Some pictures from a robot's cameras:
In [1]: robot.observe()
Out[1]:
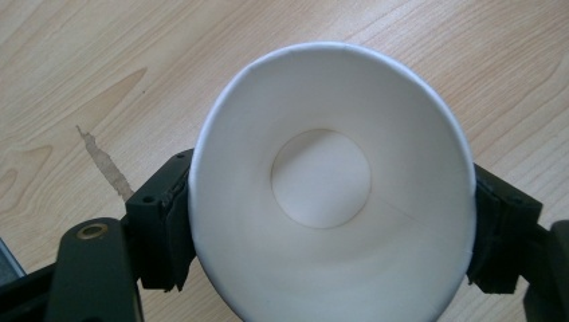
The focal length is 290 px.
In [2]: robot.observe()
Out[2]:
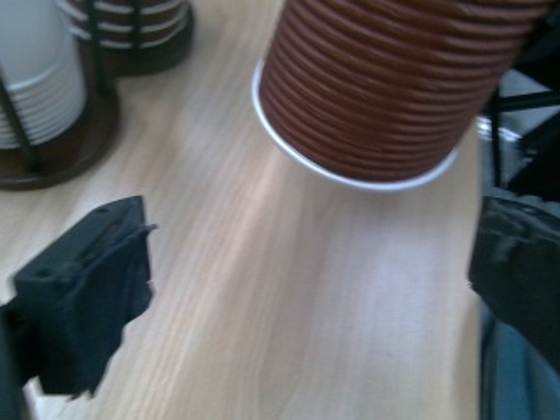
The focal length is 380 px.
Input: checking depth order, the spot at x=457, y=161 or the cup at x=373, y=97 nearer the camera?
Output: the cup at x=373, y=97
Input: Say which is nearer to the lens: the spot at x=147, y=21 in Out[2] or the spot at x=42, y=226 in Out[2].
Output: the spot at x=42, y=226 in Out[2]
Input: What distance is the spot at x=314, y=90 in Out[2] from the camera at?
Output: 11.7 cm
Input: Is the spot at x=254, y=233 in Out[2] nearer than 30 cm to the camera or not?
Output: yes
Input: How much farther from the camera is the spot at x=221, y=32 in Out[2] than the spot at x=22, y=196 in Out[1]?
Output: 13.6 cm
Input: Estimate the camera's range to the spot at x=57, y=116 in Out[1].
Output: 17.0 cm
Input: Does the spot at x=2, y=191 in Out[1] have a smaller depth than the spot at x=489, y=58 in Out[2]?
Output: no
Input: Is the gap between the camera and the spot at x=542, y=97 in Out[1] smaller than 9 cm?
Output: no
